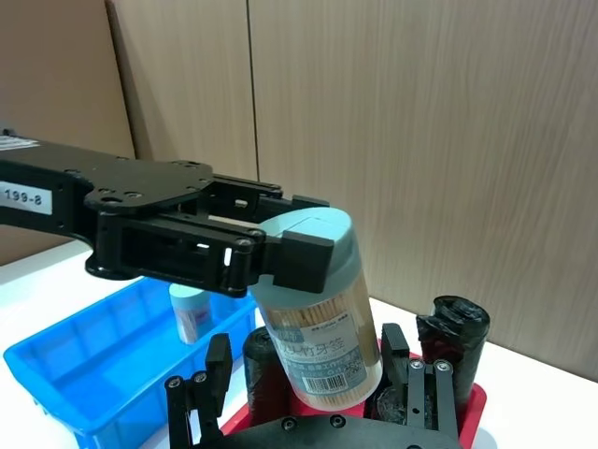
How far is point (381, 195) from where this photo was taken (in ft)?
1.757

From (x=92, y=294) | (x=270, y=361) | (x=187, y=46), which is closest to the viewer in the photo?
(x=270, y=361)

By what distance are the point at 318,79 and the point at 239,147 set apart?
8.29 inches

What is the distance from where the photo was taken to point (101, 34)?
2.490 ft

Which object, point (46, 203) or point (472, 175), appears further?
point (472, 175)

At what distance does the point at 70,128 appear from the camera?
0.754 metres

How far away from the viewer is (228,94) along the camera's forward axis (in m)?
0.649

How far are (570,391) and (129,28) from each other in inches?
37.47

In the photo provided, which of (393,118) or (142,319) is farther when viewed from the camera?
(142,319)

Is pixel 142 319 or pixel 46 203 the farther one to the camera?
pixel 142 319

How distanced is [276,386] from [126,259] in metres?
0.196

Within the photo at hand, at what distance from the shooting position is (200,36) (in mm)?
643

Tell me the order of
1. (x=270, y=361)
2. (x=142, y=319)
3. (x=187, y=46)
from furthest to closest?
(x=187, y=46) > (x=142, y=319) > (x=270, y=361)

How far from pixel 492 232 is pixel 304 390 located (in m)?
0.383

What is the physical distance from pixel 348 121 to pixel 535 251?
29.3cm

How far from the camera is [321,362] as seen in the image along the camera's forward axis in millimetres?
153

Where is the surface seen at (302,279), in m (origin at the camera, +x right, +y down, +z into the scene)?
(0.002, 0.019, 0.128)

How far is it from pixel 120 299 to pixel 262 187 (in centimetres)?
40.2

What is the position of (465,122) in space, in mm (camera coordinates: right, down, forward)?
(199, -122, 433)

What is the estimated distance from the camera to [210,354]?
146mm

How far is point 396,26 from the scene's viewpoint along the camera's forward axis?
44.4 cm

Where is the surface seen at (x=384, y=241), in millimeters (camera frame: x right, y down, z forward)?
(132, 25, 559)

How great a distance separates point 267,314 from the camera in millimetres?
149
